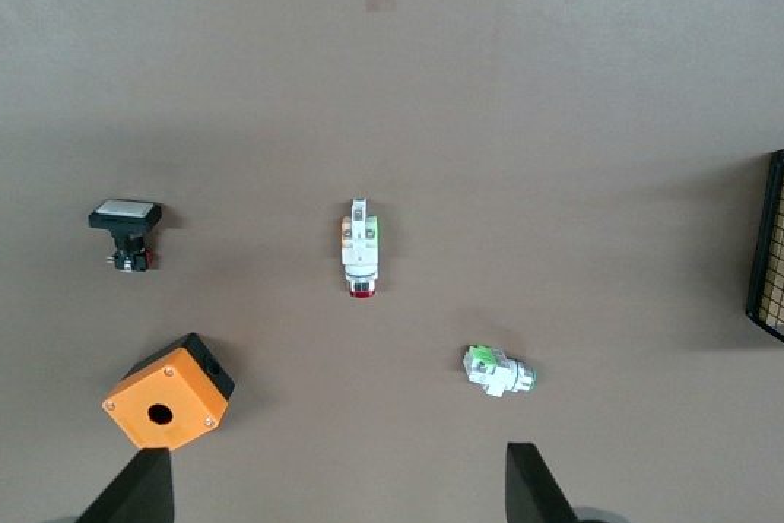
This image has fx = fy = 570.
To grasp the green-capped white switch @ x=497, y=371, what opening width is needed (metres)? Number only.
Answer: 0.040
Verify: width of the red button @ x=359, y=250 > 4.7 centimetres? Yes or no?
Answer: no
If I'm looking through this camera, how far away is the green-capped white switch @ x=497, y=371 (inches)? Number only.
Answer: 20.0
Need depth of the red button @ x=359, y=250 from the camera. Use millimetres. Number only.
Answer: 475
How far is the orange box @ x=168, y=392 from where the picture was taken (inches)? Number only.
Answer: 19.0
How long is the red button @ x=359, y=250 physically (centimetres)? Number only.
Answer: 8.5
